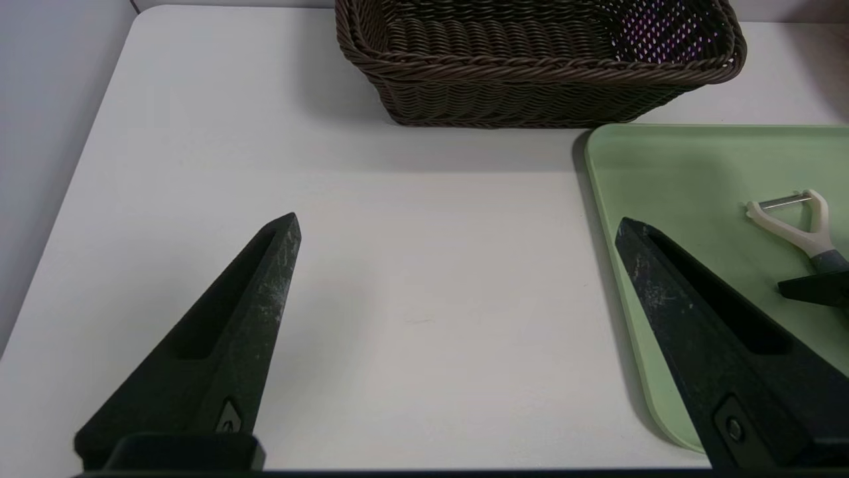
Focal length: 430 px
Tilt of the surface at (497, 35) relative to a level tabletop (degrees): 0
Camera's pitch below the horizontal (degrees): 63
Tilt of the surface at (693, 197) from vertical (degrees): 90
